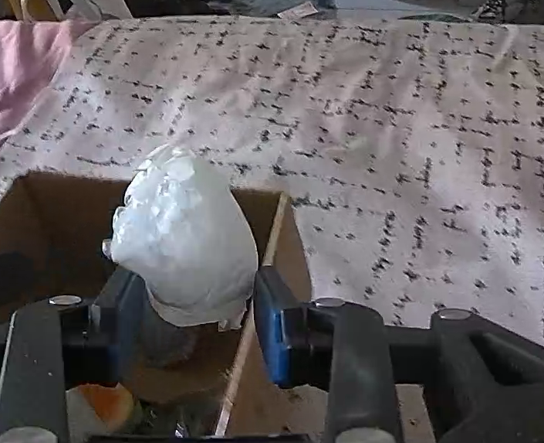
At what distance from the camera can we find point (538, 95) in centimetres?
44.0

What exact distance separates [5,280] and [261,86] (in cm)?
36.7

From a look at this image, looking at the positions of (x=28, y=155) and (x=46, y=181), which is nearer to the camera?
(x=46, y=181)

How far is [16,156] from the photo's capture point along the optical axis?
0.490m

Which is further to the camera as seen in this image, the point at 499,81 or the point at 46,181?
the point at 499,81

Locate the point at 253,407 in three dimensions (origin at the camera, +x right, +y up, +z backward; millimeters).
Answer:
(-6, -73, -219)

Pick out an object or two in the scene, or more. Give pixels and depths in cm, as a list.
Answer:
- box (20, 223): 30.4 cm

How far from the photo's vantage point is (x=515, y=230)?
357mm

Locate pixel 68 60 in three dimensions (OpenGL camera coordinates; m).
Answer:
(-0.213, 0.167, -0.563)

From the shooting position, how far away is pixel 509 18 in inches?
48.36

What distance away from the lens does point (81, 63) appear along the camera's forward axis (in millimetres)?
561

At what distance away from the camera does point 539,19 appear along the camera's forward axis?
1.229 m

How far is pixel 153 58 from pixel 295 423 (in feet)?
1.350

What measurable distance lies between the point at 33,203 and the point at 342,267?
0.190 metres

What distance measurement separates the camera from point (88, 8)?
3.367ft

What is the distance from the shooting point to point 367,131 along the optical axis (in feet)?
1.471

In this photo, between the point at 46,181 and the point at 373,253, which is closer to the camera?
the point at 46,181

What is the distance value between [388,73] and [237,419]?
372 millimetres
